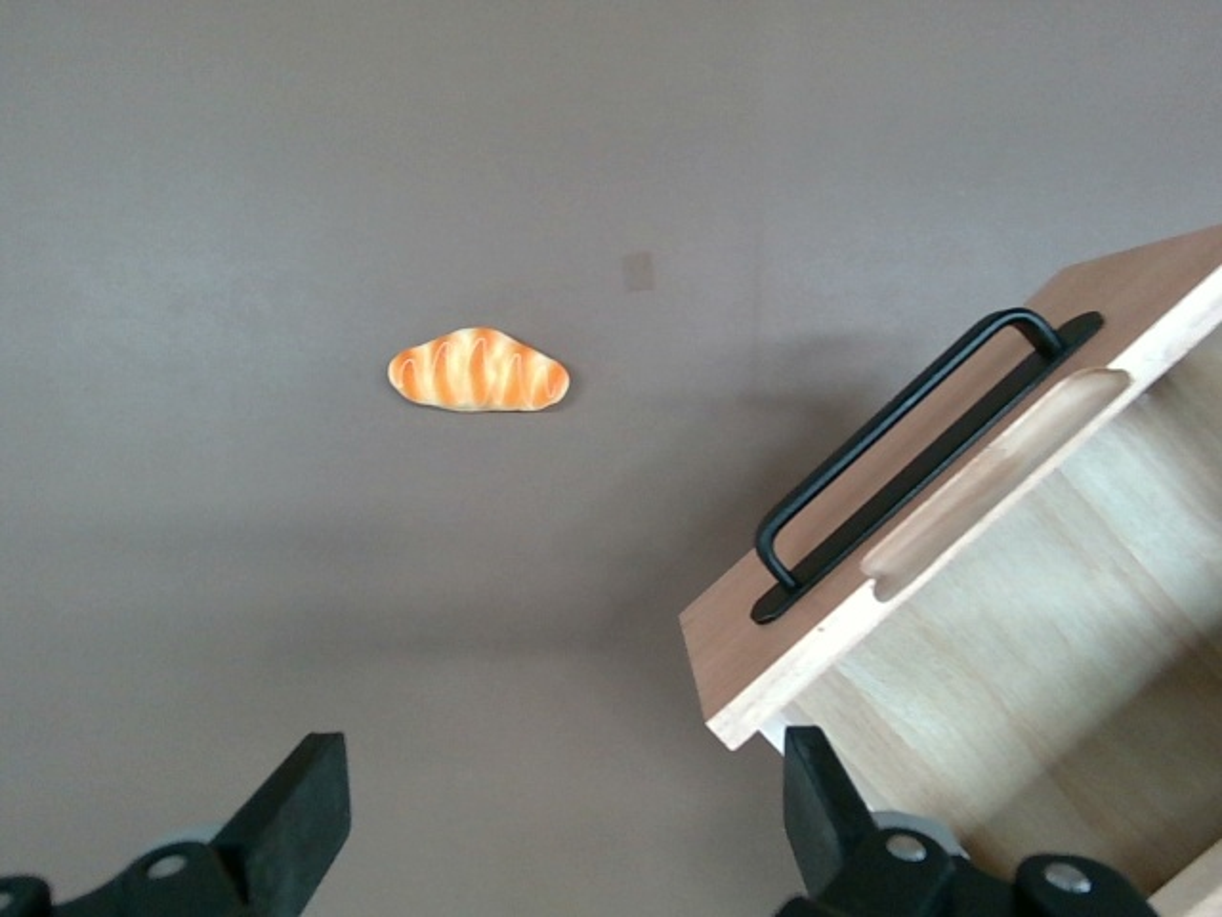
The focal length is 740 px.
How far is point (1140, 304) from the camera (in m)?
0.306
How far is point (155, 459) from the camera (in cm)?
59.5
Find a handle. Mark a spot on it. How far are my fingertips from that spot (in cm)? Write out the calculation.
Where the fingertips would meet: pixel (561, 706), depth ≈ 16.3 cm
Handle: pixel (1054, 344), depth ≈ 32.5 cm
Ahead = object depth − fingertip depth = 32.5 − 16.3 = 16.2 cm
Right of the fingertips ≈ 20.6 cm
Down from the fingertips ≈ -10.7 cm
Distance = √(ahead² + right² + down²) = √(16.2² + 20.6² + (-10.7)²) = 28.3 cm
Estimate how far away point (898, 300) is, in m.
0.582
